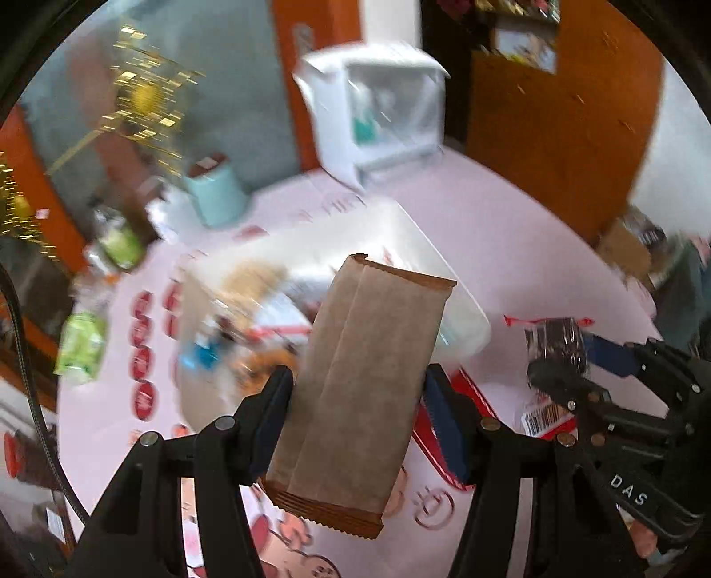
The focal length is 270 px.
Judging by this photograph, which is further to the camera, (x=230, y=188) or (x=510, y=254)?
(x=230, y=188)

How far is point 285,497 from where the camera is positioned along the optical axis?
9.2 centimetres

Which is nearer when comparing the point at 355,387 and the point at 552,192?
the point at 355,387

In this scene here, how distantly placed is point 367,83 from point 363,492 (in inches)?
21.23

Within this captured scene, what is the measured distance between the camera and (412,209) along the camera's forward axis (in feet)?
1.582

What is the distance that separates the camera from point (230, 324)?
31.4 centimetres

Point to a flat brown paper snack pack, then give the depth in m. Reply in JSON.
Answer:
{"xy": [361, 377], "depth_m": 0.110}

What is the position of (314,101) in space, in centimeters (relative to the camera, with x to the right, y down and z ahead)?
(-7.4, -37.9, 41.4)

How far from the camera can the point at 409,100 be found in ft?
1.365

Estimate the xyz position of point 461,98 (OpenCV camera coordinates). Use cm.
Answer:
(99.8, -188.0, 187.6)

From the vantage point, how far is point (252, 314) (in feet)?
0.984

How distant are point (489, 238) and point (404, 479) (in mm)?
391

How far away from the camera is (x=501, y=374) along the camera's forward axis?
28.6cm

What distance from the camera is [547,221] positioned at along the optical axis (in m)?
0.451

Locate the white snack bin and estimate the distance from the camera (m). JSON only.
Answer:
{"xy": [463, 323], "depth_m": 0.274}

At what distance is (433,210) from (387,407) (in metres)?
0.449

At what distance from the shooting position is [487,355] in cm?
30.3

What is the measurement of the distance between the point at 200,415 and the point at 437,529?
266mm

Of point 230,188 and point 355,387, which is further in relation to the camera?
point 230,188
